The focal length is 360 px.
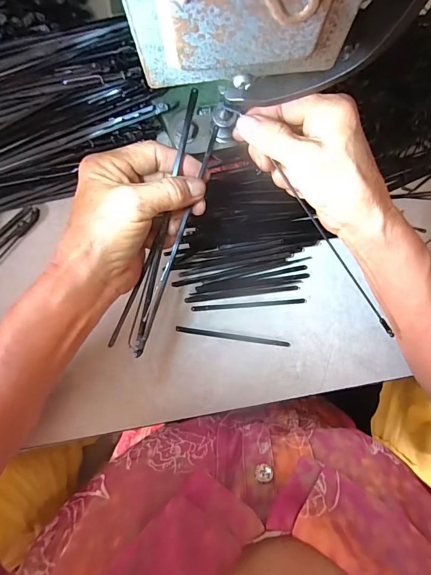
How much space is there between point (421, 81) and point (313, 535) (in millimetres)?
365

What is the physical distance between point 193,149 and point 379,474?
0.27 metres

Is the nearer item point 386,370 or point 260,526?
point 260,526

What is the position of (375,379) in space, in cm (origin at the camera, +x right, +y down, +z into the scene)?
(14.7, 8.4, 31.1)

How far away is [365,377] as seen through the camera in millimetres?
311

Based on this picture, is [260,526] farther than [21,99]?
No

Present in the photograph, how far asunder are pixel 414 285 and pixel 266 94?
159 mm

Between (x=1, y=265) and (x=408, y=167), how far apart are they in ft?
1.21

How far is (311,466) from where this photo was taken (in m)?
0.22

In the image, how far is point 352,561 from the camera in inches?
6.49

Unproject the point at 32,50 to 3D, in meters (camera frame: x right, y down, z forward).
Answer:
(-0.135, -0.176, 0.291)

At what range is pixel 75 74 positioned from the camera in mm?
283

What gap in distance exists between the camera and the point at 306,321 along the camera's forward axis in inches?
12.28

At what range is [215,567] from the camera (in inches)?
6.61

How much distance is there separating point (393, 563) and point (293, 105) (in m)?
0.27

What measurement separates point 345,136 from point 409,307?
124 millimetres

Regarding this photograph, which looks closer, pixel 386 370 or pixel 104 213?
pixel 104 213

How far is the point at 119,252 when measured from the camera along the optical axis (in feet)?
0.72

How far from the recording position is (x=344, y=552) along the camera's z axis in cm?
16.9

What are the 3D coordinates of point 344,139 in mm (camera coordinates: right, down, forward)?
(80, -91, 218)

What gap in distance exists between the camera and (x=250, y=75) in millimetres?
176

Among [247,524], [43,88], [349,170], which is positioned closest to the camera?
[247,524]

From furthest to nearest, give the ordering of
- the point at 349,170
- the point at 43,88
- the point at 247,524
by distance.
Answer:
the point at 43,88
the point at 349,170
the point at 247,524
